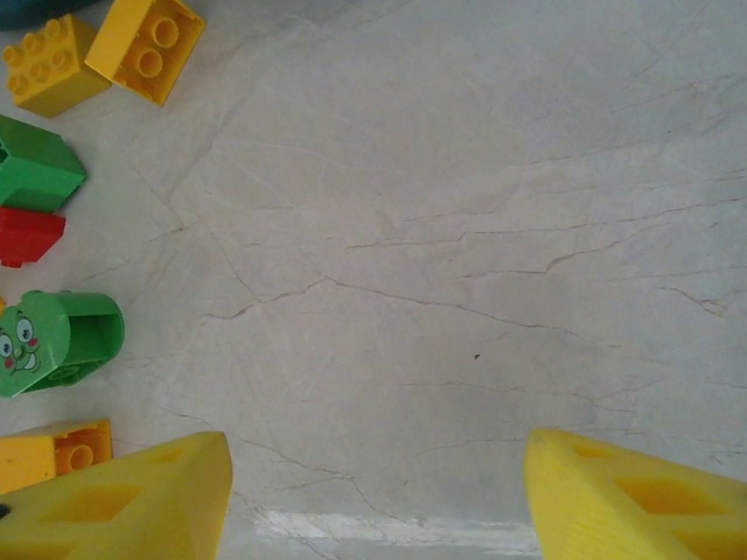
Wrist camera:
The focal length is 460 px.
EE-frame vertical error the yellow block located at x=50, y=78 (inches): up 2.5
gripper lateral delta to the yellow block located at x=50, y=78 (inches): left 6.5
camera range to the yellow block located at x=50, y=78 (inches): 9.1
